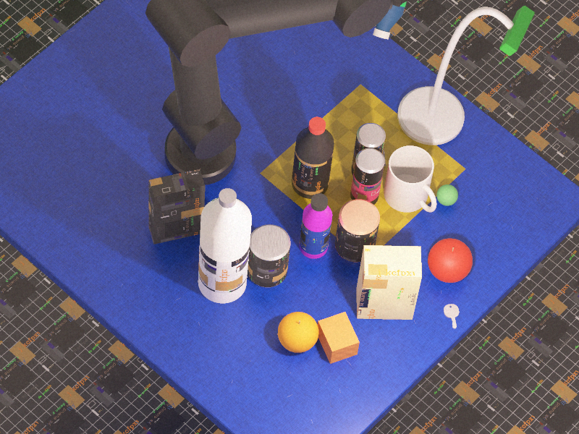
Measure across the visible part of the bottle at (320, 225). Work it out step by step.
True span: about 5.0 cm
Endpoints: (302, 224), (330, 227)
Apparent span = sqrt((330 - 302)^2 + (227 - 224)^2) = 28 px
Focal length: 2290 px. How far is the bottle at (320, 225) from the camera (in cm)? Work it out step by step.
Distance = focal length * true span / apparent span = 2290 * 5.0 / 28 = 408.9 cm
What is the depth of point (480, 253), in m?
4.205
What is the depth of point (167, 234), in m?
4.159
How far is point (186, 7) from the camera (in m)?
3.815
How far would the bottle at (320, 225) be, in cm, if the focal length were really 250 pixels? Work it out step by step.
Distance = focal length * true span / apparent span = 250 * 5.0 / 28 = 44.6 cm
